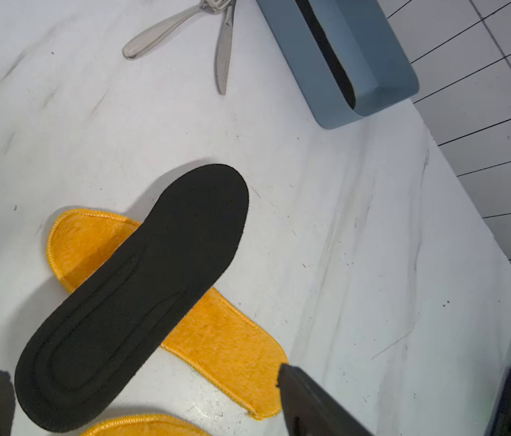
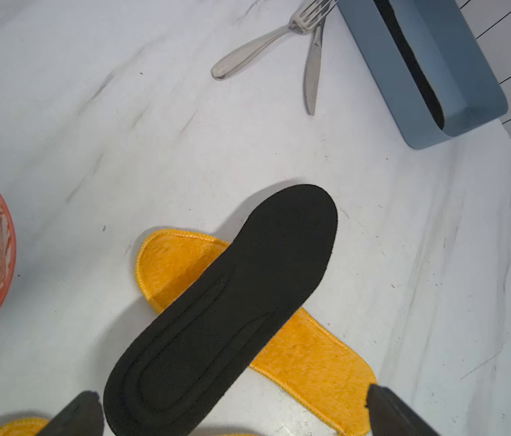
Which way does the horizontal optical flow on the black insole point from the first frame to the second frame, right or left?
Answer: right
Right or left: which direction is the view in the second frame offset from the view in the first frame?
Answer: left
